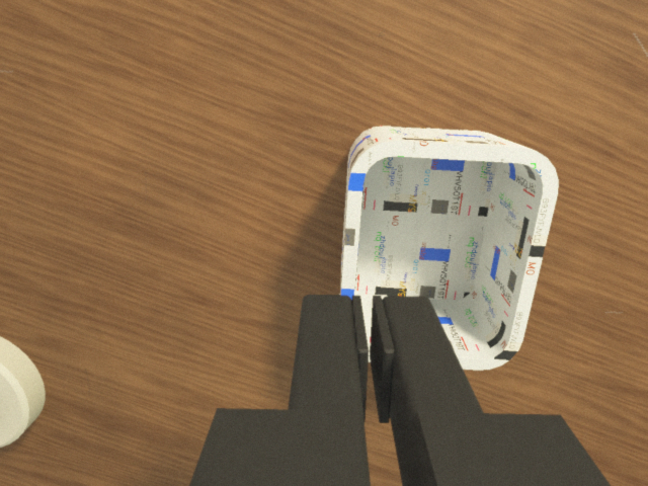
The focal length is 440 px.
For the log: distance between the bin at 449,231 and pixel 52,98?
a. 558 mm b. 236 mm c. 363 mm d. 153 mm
b. 236 mm
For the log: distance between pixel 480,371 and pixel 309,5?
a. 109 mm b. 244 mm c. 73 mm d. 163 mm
b. 244 mm
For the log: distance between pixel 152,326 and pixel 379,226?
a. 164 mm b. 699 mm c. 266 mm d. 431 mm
a. 164 mm
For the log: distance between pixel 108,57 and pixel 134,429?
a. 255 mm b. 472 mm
a. 255 mm
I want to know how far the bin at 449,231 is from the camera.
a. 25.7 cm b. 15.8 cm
a. 25.7 cm
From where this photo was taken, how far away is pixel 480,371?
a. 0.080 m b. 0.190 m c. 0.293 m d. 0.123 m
c. 0.293 m
